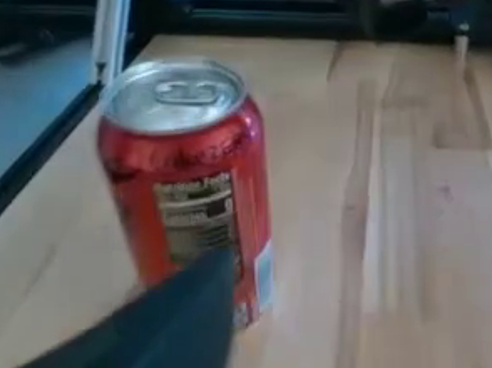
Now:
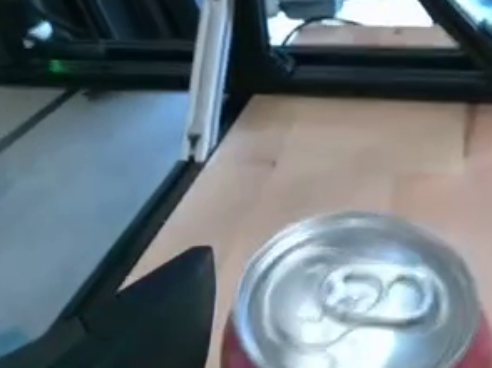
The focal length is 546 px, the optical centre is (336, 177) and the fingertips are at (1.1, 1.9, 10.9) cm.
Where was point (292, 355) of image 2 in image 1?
[135, 117]
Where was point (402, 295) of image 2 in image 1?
[203, 93]
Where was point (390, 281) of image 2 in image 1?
[197, 87]
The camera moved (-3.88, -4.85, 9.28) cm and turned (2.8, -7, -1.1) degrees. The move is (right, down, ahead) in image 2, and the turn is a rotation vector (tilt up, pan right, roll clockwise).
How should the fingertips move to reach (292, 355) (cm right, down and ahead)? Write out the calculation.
Match in image 1: (135, 117)
Lens distortion: small
With the camera's turn undone = (135, 117) rotated by (-2.8, 7, 1.1) degrees = (209, 143)
Shift in y = 143 - 355 = -212 px
Pixels from centre = 143 - 177 = -34 px
Depth = (focal length · move down - pixels from centre · move ahead) / shift = (546 · (-4.85) - (-34) · 9.28) / (-212) = (-2648.1 - (-315.52)) / (-212) = -2332.58 / (-212) = 11.0 cm
Right of the camera = (x - centre x) · depth / focal length = (292 - 336) · 11.0 / 546 = -0.9 cm
Down from the camera = (y - centre y) · depth / focal length = (355 - 177) · 11.0 / 546 = 3.6 cm
From the fingertips = (right, down, depth) - fingertips = (-0.9, 3.6, 11.0) - (1.1, 1.9, 10.9) = (-2.0, 1.7, 0.1) cm
Between the fingers? maybe
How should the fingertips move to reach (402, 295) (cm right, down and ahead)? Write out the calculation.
Match in image 1: (203, 93)
Lens distortion: small
With the camera's turn undone = (203, 93) rotated by (-2.8, 7, 1.1) degrees = (274, 120)
Shift in y = 120 - 295 = -175 px
Pixels from centre = 120 - 177 = -57 px
Depth = (focal length · move down - pixels from centre · move ahead) / shift = (546 · (-4.85) - (-57) · 9.28) / (-175) = (-2648.1 - (-528.96)) / (-175) = -2119.14 / (-175) = 12.1 cm
Right of the camera = (x - centre x) · depth / focal length = (402 - 336) · 12.1 / 546 = 1.5 cm
Down from the camera = (y - centre y) · depth / focal length = (295 - 177) · 12.1 / 546 = 2.6 cm
From the fingertips = (right, down, depth) - fingertips = (1.5, 2.6, 12.1) - (1.1, 1.9, 10.9) = (0.4, 0.7, 1.2) cm
Between the fingers? maybe
